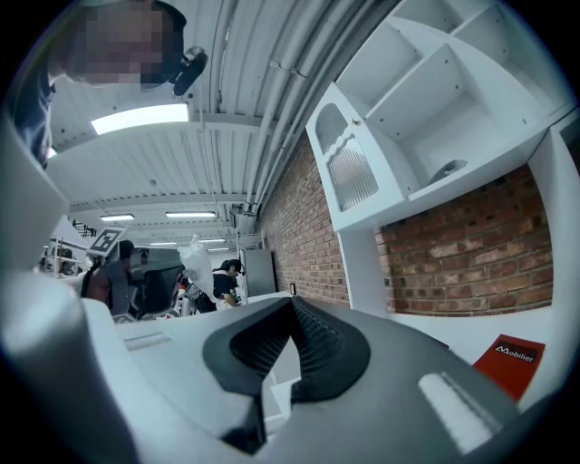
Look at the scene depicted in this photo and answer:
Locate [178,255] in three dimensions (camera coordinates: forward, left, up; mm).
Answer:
(180, 176, -39)

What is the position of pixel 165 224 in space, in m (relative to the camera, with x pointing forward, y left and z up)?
(3.465, 3.971, 0.192)

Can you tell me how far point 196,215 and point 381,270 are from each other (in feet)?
11.102

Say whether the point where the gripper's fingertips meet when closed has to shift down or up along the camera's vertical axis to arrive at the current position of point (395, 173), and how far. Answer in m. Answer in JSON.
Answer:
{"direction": "up", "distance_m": 0.204}

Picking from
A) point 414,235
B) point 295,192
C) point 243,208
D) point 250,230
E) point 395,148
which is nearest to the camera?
point 395,148

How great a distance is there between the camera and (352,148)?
0.411 meters

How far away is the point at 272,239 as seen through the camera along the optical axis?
2452mm

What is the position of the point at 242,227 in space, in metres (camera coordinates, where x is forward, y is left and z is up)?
(3.818, 1.386, 0.096)

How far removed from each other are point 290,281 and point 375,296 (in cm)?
136.8

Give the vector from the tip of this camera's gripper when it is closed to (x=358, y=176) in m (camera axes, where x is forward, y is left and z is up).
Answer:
(0.305, -0.231, 0.232)

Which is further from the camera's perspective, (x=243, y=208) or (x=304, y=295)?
(x=243, y=208)

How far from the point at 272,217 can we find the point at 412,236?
83.25 inches

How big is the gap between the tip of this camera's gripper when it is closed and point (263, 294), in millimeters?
2308

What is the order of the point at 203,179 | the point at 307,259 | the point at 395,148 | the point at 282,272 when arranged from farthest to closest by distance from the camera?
the point at 203,179 → the point at 282,272 → the point at 307,259 → the point at 395,148

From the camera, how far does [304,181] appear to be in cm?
133.1

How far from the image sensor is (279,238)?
6.883 feet

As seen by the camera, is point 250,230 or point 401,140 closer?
point 401,140

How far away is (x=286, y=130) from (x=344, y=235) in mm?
1400

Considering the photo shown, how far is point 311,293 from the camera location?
1.281 meters

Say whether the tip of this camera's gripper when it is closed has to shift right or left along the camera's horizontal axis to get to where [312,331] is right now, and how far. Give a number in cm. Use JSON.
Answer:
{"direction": "right", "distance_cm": 2.1}

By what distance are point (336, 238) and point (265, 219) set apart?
2068 millimetres

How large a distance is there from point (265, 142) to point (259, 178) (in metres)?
0.767

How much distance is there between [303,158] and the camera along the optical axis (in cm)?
132.5

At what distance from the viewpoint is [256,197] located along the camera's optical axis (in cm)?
247.4

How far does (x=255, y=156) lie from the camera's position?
1.545m

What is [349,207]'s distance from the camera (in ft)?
1.501

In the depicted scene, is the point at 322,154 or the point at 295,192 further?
the point at 295,192
